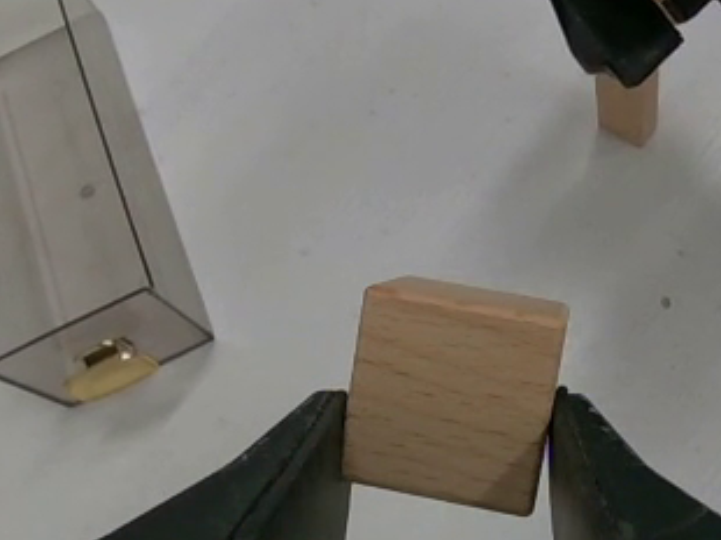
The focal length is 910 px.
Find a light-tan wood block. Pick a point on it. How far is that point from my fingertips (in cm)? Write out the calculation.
Where the fingertips would meet: pixel (445, 412), depth ≈ 14.9 cm
Light-tan wood block: pixel (626, 108), depth ≈ 40.9 cm
Ahead = object depth - fingertip depth = 40.9 - 14.9 = 26.0 cm
Right of the fingertips ≈ 7.1 cm
Down from the fingertips ≈ -10.8 cm
Straight-line distance = sqrt(ahead^2 + right^2 + down^2) = sqrt(26.0^2 + 7.1^2 + (-10.8)^2) = 29.0 cm
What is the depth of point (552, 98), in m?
0.45
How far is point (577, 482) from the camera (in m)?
0.11
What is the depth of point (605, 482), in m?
0.10
